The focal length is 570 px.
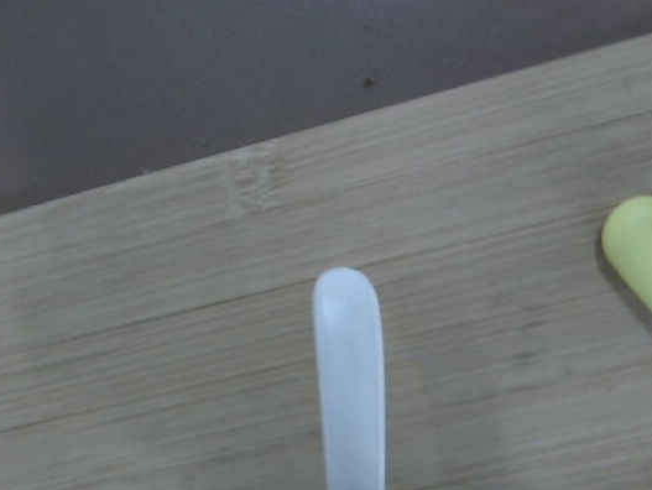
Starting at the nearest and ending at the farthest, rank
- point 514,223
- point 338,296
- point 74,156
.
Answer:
point 338,296, point 514,223, point 74,156

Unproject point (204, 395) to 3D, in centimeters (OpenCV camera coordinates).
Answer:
(-3.6, 4.4, 16.8)

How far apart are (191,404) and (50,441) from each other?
1.80 inches

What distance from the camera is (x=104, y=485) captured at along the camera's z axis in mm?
172

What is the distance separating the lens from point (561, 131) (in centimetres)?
15.7

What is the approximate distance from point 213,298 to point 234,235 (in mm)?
19

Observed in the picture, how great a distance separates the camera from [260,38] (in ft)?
0.58

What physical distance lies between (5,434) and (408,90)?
0.16 m

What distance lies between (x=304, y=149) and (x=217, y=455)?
94 millimetres

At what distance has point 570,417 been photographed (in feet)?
0.53

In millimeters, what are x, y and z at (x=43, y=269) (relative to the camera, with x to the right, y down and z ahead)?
(-84, 7, 167)

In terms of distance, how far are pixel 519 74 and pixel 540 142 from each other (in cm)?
1.9

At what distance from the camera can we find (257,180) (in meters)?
0.16

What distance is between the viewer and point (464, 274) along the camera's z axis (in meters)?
0.16

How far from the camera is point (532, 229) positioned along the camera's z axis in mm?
159

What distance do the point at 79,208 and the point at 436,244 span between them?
10.4 centimetres

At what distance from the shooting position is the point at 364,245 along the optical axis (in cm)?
16.2

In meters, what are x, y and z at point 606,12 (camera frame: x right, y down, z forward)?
(0.083, -0.069, 0.170)

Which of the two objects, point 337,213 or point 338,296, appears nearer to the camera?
point 338,296

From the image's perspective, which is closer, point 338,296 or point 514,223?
point 338,296

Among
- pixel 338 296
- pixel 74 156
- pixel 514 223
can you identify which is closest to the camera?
pixel 338 296

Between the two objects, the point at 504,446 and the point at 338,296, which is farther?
the point at 504,446

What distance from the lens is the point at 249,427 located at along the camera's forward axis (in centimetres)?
16.8
